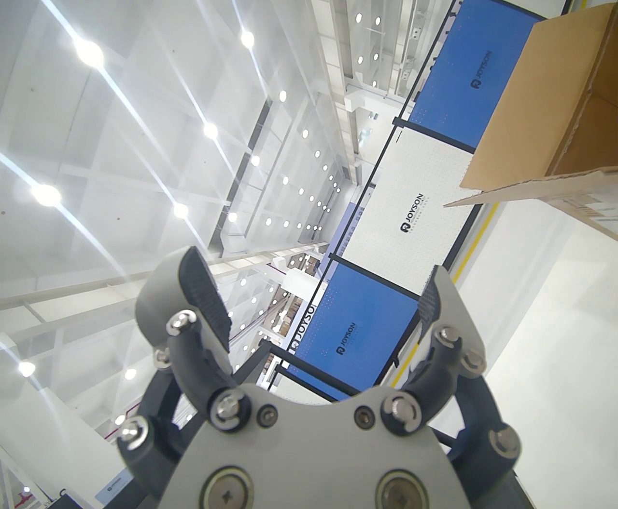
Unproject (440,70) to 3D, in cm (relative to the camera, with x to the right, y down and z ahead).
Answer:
(115.8, -172.4, 204.3)

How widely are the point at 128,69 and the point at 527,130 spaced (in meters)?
7.756

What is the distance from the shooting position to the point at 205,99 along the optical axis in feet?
23.361

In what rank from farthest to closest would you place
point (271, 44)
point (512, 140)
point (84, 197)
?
point (271, 44) > point (84, 197) > point (512, 140)

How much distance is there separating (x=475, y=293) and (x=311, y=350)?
166.8 cm

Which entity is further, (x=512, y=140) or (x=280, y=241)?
(x=280, y=241)

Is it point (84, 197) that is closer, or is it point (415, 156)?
point (415, 156)

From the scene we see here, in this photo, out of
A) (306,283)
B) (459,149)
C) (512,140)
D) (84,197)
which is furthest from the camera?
(306,283)

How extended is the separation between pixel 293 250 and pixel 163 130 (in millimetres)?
8292

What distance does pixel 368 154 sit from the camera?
13.230 m

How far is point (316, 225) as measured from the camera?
46.735ft

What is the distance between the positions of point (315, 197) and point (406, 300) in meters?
12.349

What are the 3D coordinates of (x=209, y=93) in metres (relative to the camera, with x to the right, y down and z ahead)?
(-3.405, -5.154, 7.120)

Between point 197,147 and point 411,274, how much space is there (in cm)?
854.1

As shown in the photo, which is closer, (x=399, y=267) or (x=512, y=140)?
(x=512, y=140)

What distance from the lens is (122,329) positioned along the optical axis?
788.8 centimetres

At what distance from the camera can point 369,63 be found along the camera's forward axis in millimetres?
11130

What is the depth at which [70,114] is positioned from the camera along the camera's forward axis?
447.4cm

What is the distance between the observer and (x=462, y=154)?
2.090 m

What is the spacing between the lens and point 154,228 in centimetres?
832.2

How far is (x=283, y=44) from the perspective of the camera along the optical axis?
8.301 m

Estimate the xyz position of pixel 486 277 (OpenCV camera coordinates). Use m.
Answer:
(1.272, 0.171, 1.683)

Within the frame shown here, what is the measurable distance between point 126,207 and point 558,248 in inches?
368.32
